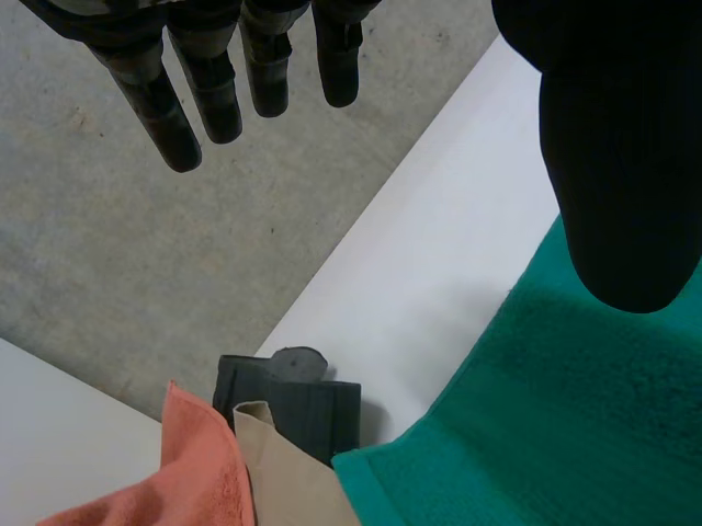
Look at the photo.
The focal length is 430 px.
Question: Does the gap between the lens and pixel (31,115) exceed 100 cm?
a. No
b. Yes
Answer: a

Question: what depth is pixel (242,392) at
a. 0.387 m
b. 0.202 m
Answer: a

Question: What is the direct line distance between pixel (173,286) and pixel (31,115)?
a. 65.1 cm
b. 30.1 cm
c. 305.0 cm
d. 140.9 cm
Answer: b

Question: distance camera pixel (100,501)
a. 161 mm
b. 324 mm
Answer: b

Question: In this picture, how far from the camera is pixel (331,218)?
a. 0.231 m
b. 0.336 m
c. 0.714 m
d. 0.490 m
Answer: c

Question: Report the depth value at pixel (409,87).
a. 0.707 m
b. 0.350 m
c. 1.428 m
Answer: a

